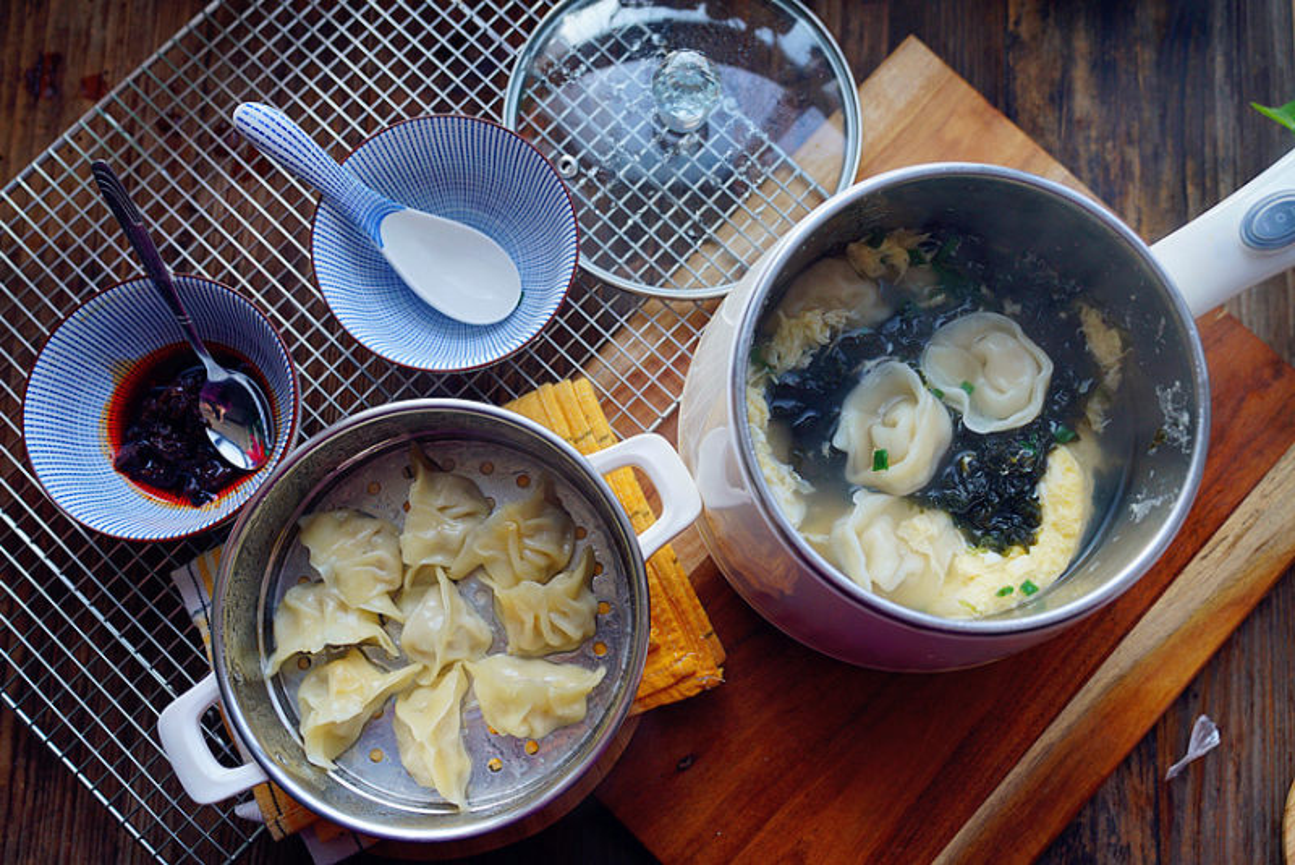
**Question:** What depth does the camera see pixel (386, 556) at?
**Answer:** Looks like 55.0 cm.

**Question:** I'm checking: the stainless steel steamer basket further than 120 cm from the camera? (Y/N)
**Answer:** N.

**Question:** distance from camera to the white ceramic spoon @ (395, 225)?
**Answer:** Roughly 59.0 cm from the viewpoint.

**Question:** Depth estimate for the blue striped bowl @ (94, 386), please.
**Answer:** It's 58.4 cm away.

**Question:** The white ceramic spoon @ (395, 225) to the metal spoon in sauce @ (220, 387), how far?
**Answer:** Around 10.5 cm.

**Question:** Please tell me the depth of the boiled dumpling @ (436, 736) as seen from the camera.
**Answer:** I'd say 52.8 cm.

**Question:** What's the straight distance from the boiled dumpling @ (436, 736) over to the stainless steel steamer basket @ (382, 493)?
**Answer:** 10.5 cm

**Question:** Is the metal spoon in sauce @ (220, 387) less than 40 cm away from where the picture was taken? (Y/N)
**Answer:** N.

